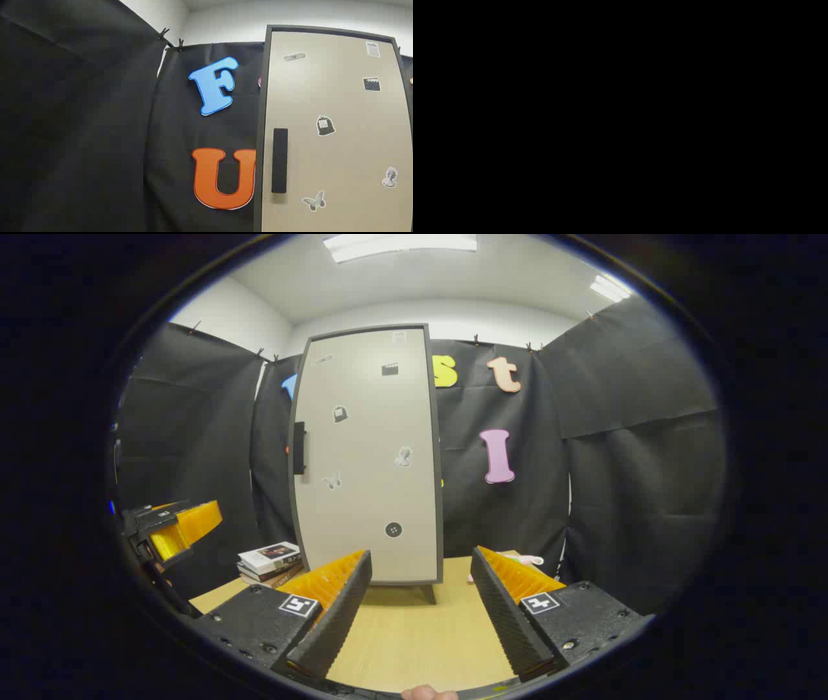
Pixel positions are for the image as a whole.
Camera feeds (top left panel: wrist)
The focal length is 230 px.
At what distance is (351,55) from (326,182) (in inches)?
14.91

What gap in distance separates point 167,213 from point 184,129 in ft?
1.447

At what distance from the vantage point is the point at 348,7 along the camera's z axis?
1.583 metres

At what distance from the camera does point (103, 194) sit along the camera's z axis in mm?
784

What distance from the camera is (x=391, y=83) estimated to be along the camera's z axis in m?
0.406

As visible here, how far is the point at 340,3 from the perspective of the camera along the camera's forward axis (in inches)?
64.28

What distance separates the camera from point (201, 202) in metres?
0.858

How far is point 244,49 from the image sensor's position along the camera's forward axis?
1.210 metres

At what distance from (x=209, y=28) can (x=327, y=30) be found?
5.561 ft

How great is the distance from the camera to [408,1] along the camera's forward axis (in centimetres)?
126.5

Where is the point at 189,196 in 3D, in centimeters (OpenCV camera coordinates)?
(-8.9, 37.6, 88.7)

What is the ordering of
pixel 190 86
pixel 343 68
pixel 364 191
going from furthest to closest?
pixel 190 86
pixel 343 68
pixel 364 191

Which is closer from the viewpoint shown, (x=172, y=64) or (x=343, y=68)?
(x=343, y=68)

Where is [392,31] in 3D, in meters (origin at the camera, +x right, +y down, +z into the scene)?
(1.465, -0.956, 1.310)

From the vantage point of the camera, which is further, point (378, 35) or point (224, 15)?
point (224, 15)

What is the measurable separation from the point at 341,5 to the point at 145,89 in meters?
1.904

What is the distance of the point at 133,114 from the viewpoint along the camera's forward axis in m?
1.004
